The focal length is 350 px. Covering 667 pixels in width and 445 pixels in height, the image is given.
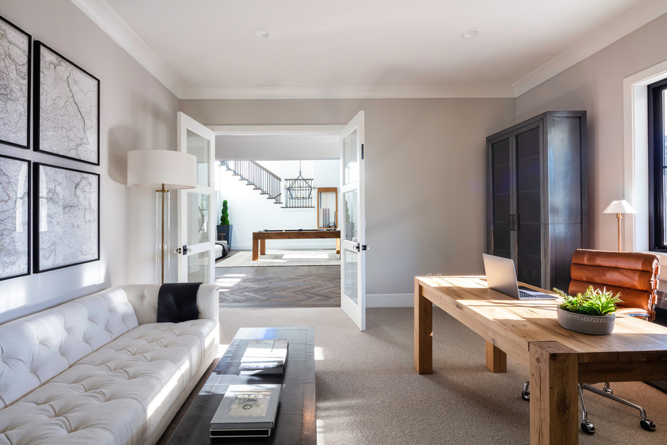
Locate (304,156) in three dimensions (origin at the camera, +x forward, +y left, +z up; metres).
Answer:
(8.44, 0.70, 1.58)

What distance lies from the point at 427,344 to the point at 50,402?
2193 mm

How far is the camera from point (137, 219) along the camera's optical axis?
10.7ft

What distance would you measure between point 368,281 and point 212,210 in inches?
83.3

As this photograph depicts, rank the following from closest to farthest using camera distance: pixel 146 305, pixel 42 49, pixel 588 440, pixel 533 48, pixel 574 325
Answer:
pixel 574 325, pixel 588 440, pixel 42 49, pixel 146 305, pixel 533 48

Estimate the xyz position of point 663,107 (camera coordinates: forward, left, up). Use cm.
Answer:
(288, -268, 93)

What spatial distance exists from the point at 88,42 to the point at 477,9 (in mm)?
2990

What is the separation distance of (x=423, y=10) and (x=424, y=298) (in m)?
2.26

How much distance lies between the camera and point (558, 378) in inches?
46.9

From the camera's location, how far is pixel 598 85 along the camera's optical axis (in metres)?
3.26

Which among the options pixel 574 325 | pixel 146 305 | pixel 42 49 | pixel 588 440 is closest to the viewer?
pixel 574 325

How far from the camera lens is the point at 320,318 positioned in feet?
13.1

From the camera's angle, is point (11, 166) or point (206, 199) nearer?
point (11, 166)

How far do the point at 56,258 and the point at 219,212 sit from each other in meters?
10.1

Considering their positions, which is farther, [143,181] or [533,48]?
[533,48]

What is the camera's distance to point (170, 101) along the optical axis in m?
4.15

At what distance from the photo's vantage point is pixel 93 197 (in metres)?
2.61

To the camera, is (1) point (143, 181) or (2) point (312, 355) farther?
(1) point (143, 181)

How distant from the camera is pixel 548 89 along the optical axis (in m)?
3.93

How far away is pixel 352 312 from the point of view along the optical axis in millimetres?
3951

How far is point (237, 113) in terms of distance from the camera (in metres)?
4.48

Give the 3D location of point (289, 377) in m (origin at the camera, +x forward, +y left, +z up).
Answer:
(1.77, 0.22, -0.78)

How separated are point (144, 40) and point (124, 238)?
1.82 metres
